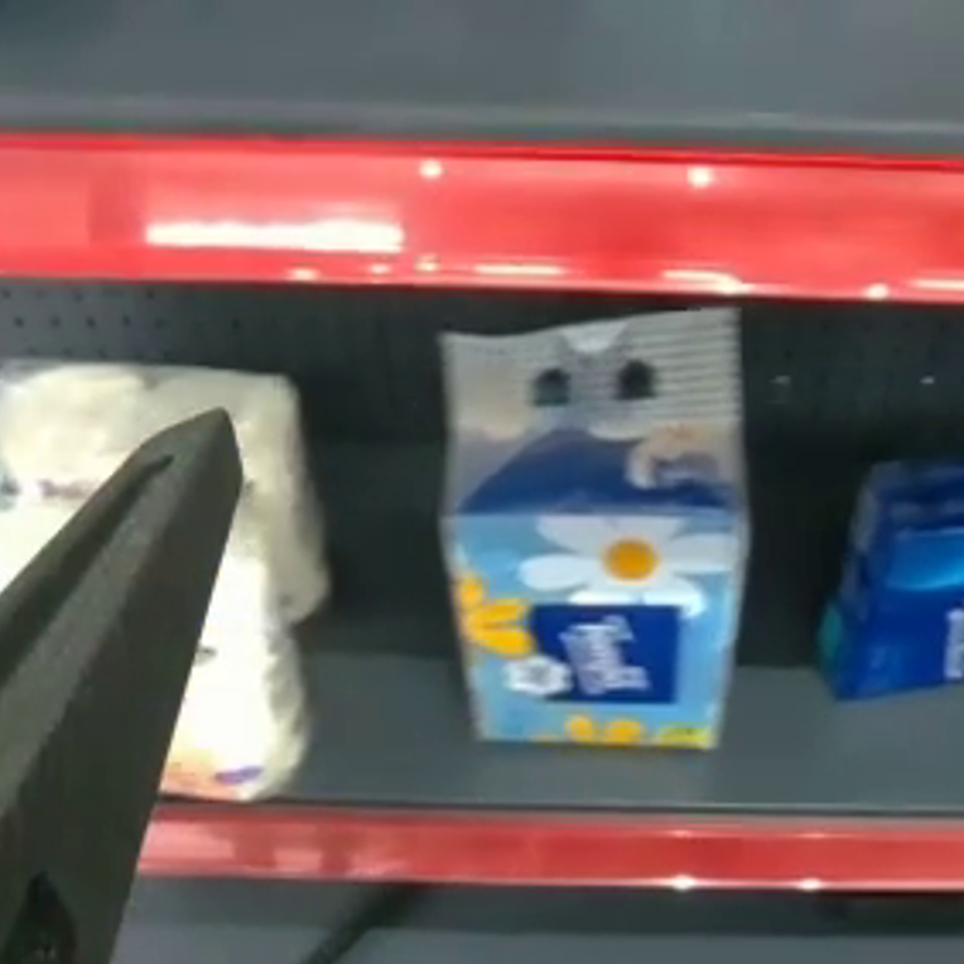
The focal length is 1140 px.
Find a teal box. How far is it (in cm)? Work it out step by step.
Position in the image: (596, 408)
Endpoints: (445, 534), (746, 528)
Span in pixels = √((746 − 445)² + (534 − 528)²) = 301 px
Physical span ≈ 13.5 cm
Distance from the camera = focal length × physical span ÷ span in pixels = 1140 × 13.5 ÷ 301 = 51.1 cm
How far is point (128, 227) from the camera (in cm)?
32.6
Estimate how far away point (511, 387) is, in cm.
51.2
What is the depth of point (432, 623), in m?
0.70
